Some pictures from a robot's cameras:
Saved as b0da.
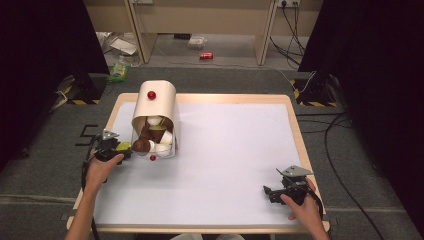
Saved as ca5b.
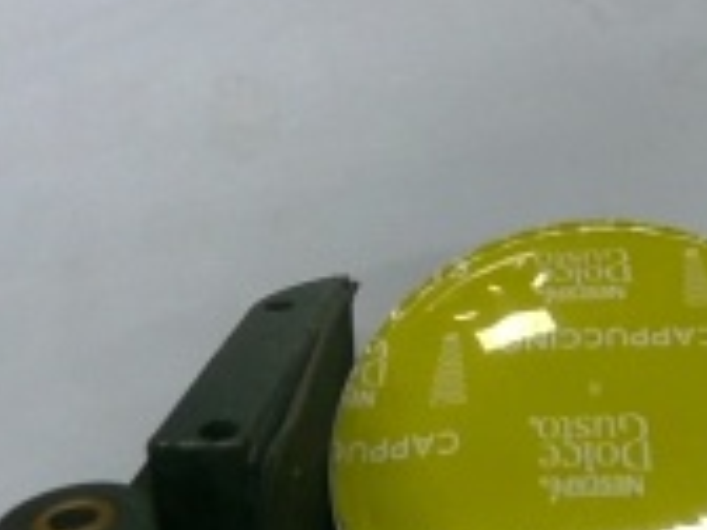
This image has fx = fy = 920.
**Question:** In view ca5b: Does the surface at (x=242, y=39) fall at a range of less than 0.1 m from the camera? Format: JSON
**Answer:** {"result": false}

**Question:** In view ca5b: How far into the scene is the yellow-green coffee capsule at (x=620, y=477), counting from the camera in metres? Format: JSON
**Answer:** {"result_m": 0.077}

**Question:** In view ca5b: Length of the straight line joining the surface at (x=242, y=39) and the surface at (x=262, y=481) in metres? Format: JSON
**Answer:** {"result_m": 0.114}

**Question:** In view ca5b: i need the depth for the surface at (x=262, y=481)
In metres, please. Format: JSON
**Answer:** {"result_m": 0.072}

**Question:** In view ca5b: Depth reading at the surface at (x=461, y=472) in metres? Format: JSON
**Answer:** {"result_m": 0.081}

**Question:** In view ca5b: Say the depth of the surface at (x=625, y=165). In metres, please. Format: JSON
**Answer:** {"result_m": 0.144}

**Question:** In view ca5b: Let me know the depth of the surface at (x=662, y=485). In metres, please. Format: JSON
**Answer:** {"result_m": 0.076}

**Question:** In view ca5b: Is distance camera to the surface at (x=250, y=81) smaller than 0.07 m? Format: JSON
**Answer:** {"result": false}

